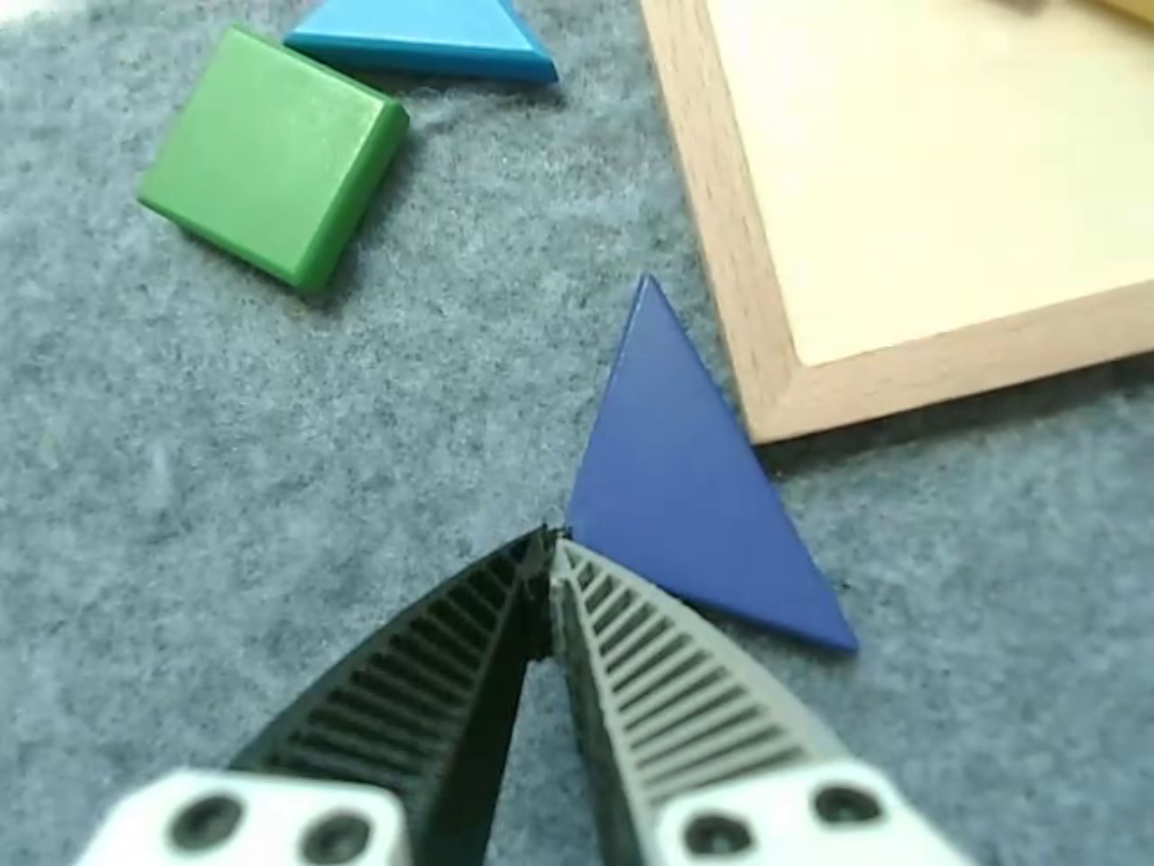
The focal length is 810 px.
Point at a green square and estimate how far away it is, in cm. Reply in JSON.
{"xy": [274, 157], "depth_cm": 13.6}
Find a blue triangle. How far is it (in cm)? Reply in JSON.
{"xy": [675, 500], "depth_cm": 12.5}
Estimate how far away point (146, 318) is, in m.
0.15
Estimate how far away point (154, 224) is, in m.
0.15
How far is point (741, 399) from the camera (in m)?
0.12
